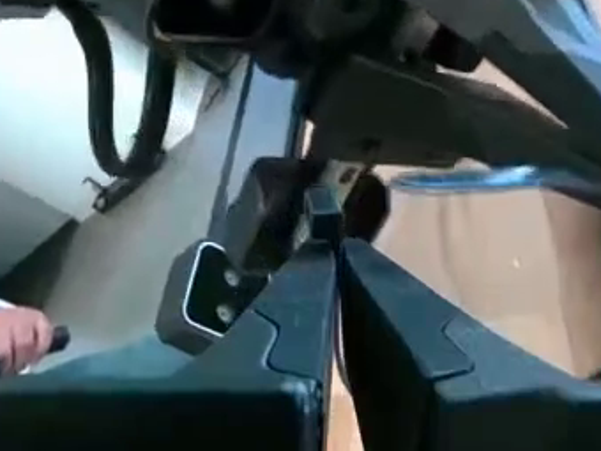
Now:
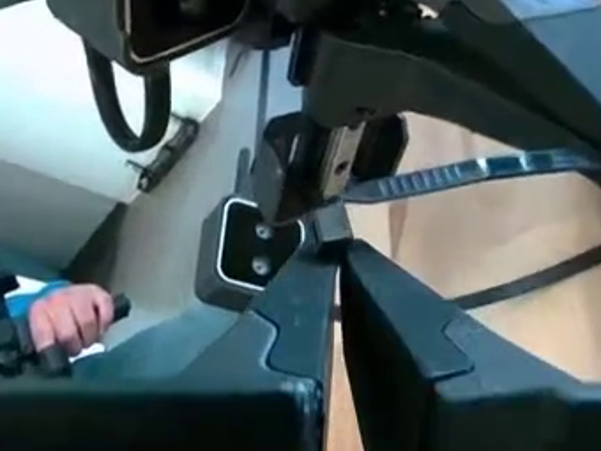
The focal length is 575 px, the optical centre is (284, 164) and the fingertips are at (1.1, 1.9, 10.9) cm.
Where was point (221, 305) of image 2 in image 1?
[181, 347]
